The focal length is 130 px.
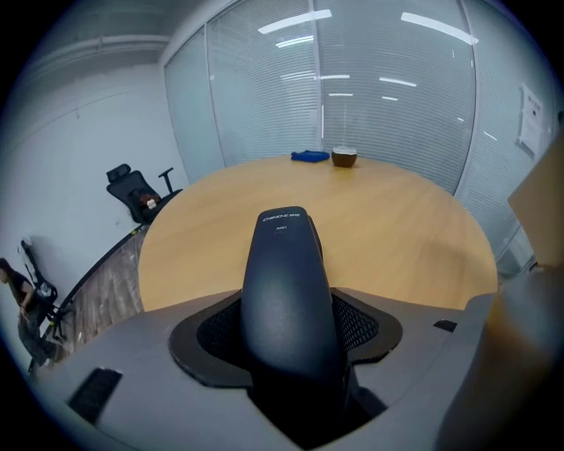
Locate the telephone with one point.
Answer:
(286,283)

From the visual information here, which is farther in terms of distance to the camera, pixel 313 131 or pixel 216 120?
pixel 216 120

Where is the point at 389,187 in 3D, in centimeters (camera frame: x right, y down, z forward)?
(29.5, -10.0, 30.1)

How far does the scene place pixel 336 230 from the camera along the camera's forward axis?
0.608 ft

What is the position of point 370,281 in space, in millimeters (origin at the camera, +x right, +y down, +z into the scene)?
(92, 61, 117)

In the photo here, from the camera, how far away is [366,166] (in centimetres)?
46.6

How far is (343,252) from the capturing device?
0.500 feet

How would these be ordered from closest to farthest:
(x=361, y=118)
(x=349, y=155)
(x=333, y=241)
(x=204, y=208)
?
1. (x=333, y=241)
2. (x=204, y=208)
3. (x=349, y=155)
4. (x=361, y=118)

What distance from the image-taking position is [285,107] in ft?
2.526

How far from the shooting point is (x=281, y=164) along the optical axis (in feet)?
1.802

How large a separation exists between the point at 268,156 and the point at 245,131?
0.311m

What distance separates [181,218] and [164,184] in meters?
2.113

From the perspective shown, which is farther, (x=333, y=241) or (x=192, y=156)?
(x=192, y=156)

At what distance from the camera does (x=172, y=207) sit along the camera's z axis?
308 mm

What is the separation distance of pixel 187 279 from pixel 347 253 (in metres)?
0.198

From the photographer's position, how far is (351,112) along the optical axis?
627 mm

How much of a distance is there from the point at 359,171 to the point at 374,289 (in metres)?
0.439

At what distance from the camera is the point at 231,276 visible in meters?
0.139
